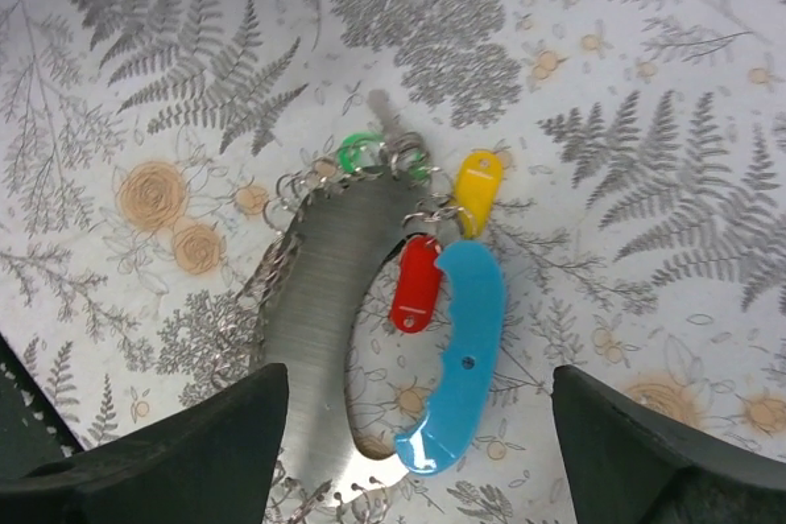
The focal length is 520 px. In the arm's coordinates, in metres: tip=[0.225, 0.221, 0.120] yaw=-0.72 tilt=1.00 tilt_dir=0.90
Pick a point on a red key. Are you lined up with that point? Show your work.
Red key: pixel (418, 288)
Spot straight below the gripper: (438, 379)
Offset right in the image ≈ -0.010 m
Offset up in the image ≈ 0.045 m
Image right, in the arm's axes = (cos(yaw), sin(yaw)) = (cos(-0.72), sin(-0.72)) = (0.752, -0.659)
Image up, in the arm's axes = (-sin(yaw), cos(yaw)) = (0.659, 0.752)
Move = offset right × image right + offset up × image up = -0.010 × (0.752, -0.659) + 0.045 × (0.659, 0.752) = (0.022, 0.040) m
New position = tip + move = (0.225, 0.221) + (0.022, 0.040) = (0.247, 0.261) m
Distance to move = √(0.022² + 0.040²) = 0.046 m
Lined up (within 0.02 m)? 0.046 ≥ 0.02, so no
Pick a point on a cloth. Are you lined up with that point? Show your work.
Cloth: pixel (658, 124)
Spot straight below the gripper: (438, 379)
Offset right in the image ≈ 0.115 m
Offset up in the image ≈ 0.130 m
Image right, in the arm's axes = (cos(yaw), sin(yaw)) = (cos(-0.72), sin(-0.72)) = (0.752, -0.659)
Image up, in the arm's axes = (-sin(yaw), cos(yaw)) = (0.659, 0.752)
Move = offset right × image right + offset up × image up = 0.115 × (0.752, -0.659) + 0.130 × (0.659, 0.752) = (0.172, 0.022) m
New position = tip + move = (0.225, 0.221) + (0.172, 0.022) = (0.397, 0.243) m
Distance to move = √(0.172² + 0.022²) = 0.173 m
Lined up (within 0.02 m)? 0.173 ≥ 0.02, so no
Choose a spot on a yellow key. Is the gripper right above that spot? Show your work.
Yellow key: pixel (479, 177)
Spot straight below the gripper: (438, 379)
Offset right in the image ≈ 0.022 m
Offset up in the image ≈ 0.103 m
Image right, in the arm's axes = (cos(yaw), sin(yaw)) = (cos(-0.72), sin(-0.72)) = (0.752, -0.659)
Image up, in the arm's axes = (-sin(yaw), cos(yaw)) = (0.659, 0.752)
Move = offset right × image right + offset up × image up = 0.022 × (0.752, -0.659) + 0.103 × (0.659, 0.752) = (0.084, 0.063) m
New position = tip + move = (0.225, 0.221) + (0.084, 0.063) = (0.309, 0.284) m
Distance to move = √(0.084² + 0.063²) = 0.105 m
Lined up (within 0.02 m)? 0.105 ≥ 0.02, so no
